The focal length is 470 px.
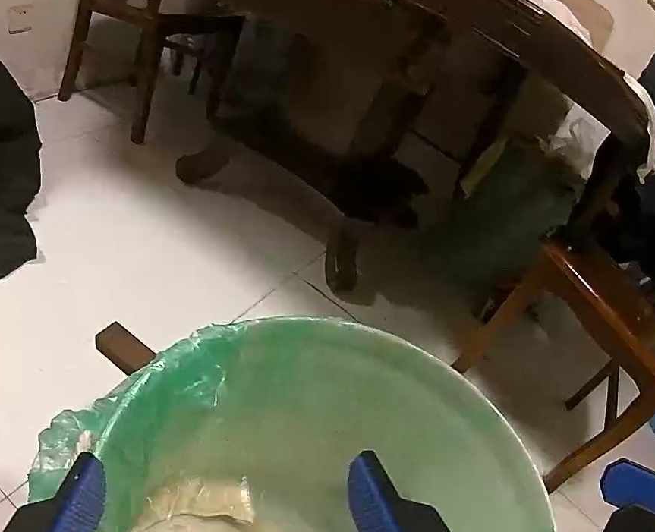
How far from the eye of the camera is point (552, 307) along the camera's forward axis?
4.908ft

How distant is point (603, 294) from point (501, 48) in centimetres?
50.4

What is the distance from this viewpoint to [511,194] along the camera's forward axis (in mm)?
1317

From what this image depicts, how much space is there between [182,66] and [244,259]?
1265mm

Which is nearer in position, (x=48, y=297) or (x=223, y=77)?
(x=48, y=297)

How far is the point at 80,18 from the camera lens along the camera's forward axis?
3.997ft

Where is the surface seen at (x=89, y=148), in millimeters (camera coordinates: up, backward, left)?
(360, -1182, 656)

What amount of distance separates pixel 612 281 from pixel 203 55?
1425 mm

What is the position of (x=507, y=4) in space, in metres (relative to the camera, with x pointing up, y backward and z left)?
(0.313, -0.465, -0.228)

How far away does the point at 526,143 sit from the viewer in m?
1.301

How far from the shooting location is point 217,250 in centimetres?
104.1

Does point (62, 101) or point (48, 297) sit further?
point (62, 101)

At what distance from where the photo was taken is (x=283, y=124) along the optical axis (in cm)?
120.3

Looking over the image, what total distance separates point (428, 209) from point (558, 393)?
0.747m

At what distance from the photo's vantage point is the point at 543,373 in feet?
4.133

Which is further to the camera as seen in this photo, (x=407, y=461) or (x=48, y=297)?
(x=48, y=297)

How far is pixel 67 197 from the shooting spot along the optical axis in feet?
3.232

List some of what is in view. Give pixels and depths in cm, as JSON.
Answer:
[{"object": "green-lined trash bin", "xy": [472, 422], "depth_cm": 25.8}, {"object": "wooden stool", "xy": [601, 322], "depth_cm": 74.3}]
